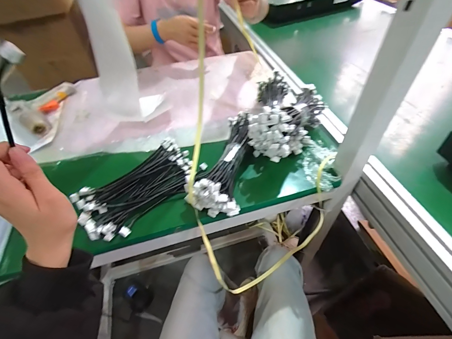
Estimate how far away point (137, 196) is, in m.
0.43
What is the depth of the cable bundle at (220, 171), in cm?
44.7
